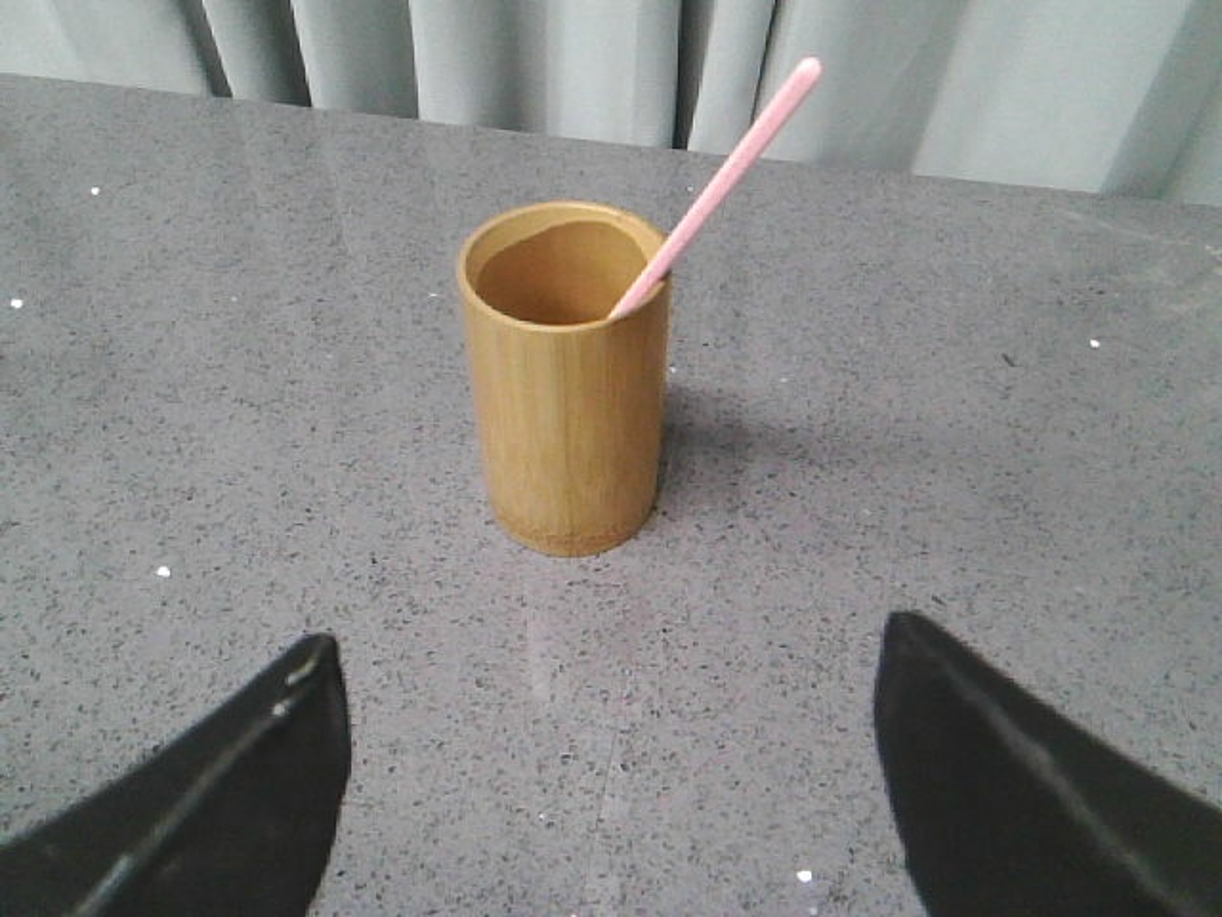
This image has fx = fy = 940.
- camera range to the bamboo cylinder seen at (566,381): 33 centimeters
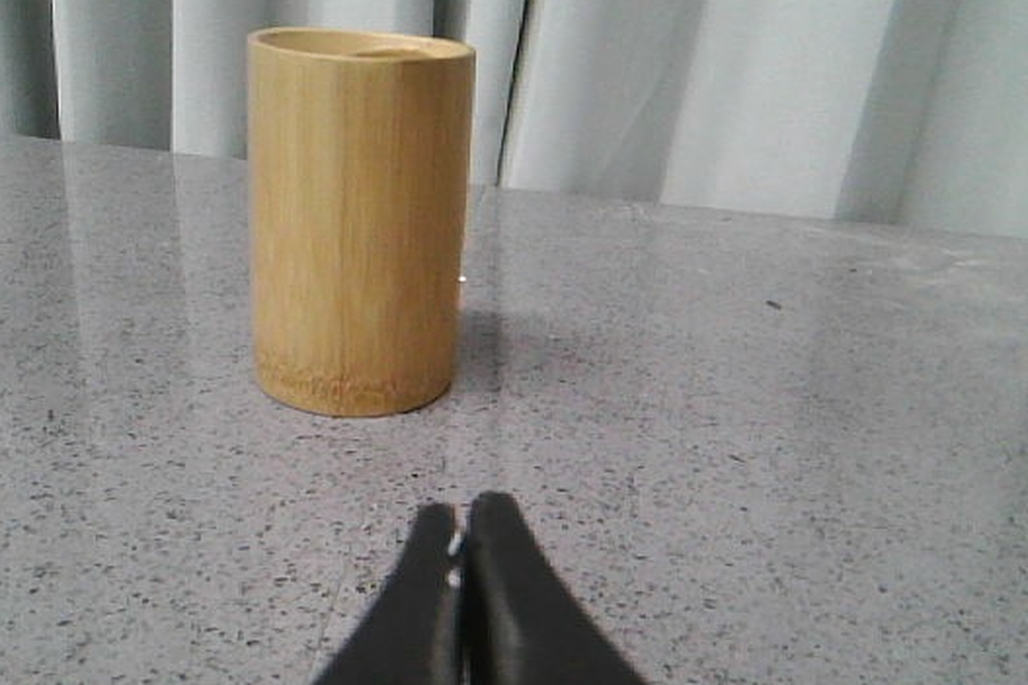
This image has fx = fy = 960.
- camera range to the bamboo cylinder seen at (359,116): 31 centimeters
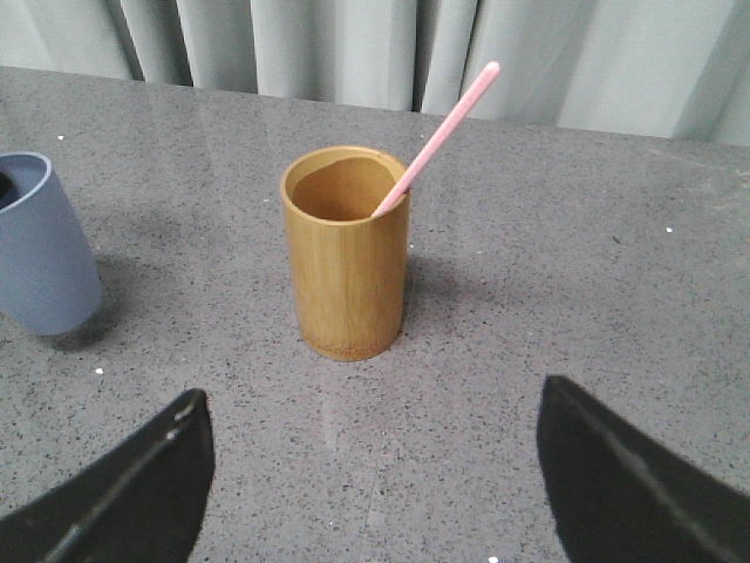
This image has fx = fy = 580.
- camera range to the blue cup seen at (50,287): 35 centimeters
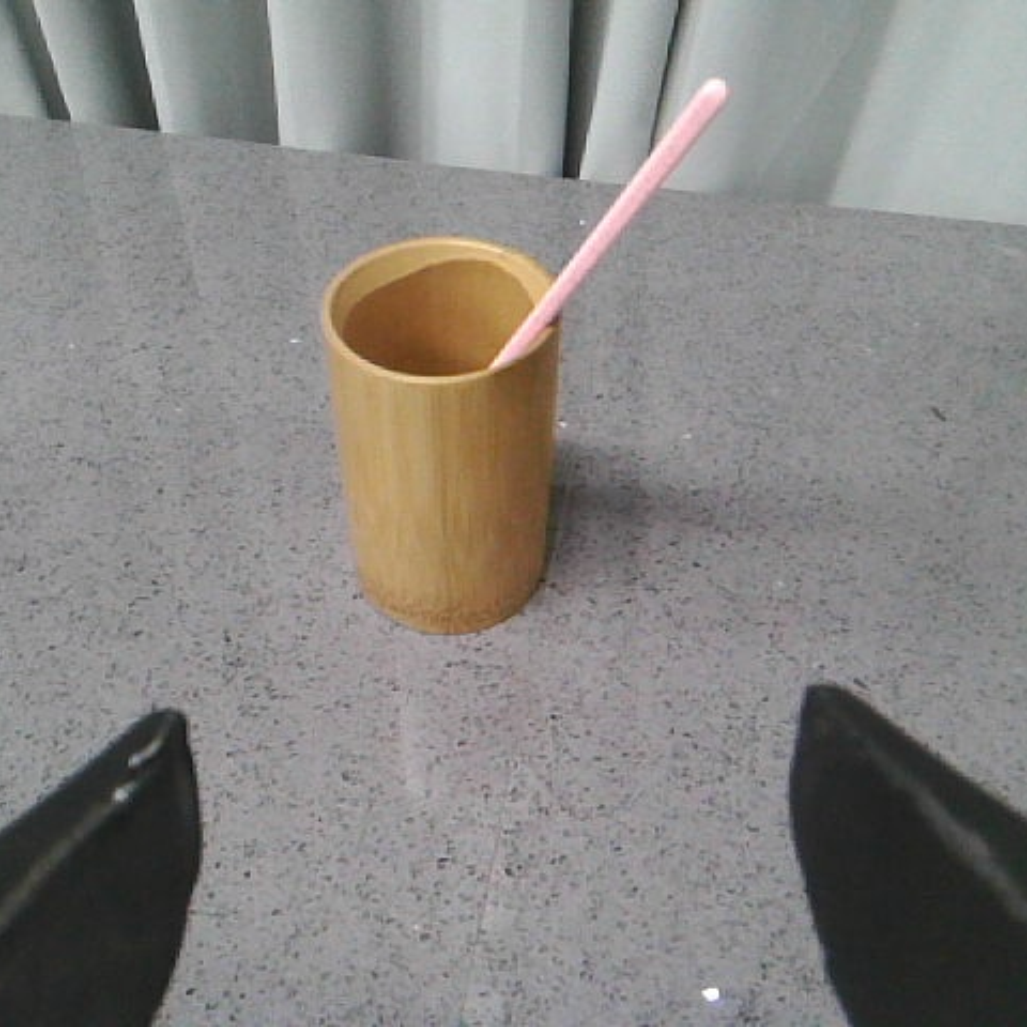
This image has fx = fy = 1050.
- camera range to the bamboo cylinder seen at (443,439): 33 centimeters
